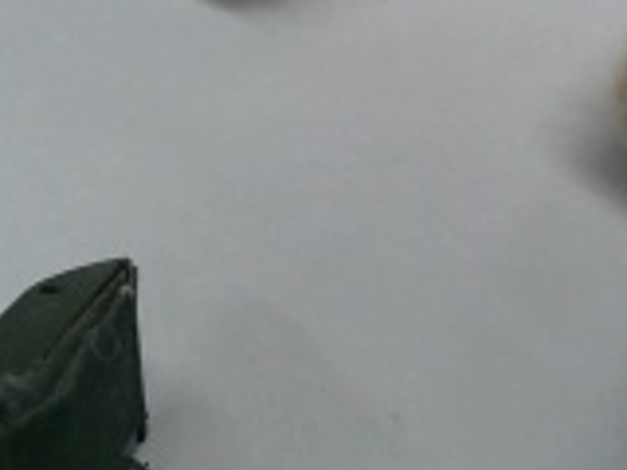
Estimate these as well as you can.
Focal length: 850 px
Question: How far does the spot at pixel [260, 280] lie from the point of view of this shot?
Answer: Close to 11.6 centimetres.

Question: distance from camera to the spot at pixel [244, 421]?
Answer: Estimated at 10.6 centimetres.

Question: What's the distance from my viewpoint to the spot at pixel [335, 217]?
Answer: Roughly 12.1 centimetres.

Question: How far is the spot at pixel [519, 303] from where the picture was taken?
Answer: Roughly 11.2 centimetres from the viewpoint.

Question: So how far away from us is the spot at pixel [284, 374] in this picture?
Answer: Around 10.9 centimetres.

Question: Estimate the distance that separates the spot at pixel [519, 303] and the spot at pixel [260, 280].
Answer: That's roughly 3.5 centimetres.

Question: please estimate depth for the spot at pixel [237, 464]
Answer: Depth: 10.4 centimetres.

